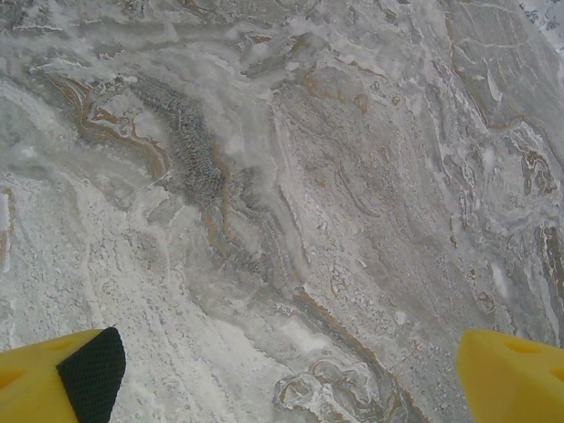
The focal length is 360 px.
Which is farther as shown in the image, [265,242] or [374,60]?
[374,60]

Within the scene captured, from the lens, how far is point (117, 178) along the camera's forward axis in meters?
0.207

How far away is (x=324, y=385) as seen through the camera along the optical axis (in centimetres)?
24.4

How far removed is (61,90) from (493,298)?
360mm

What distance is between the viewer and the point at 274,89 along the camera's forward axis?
25.1 cm

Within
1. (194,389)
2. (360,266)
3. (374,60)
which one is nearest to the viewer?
(194,389)

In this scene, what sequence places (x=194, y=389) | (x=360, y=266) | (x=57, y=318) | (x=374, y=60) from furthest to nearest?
(x=374, y=60), (x=360, y=266), (x=194, y=389), (x=57, y=318)

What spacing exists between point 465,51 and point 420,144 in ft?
0.368

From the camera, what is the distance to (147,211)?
21.2 centimetres

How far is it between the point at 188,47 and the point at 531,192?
1.099ft

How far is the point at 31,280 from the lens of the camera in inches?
7.34

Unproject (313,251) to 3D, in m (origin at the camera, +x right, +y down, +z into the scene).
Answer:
(0.022, 0.028, 0.251)

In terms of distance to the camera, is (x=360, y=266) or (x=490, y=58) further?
(x=490, y=58)

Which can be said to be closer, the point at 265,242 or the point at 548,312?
the point at 265,242

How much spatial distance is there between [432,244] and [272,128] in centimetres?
16.0

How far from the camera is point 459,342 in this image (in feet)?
0.960

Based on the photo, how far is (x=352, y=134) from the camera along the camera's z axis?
0.272 metres

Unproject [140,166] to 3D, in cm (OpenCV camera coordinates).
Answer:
(-8.4, -2.7, 21.3)

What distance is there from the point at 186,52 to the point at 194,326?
17.2 centimetres

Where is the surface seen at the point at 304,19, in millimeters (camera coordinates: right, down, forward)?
(17, -143, 266)

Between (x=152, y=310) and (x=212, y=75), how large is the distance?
0.152 metres

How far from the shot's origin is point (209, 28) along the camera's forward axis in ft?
0.778

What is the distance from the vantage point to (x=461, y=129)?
0.316 metres
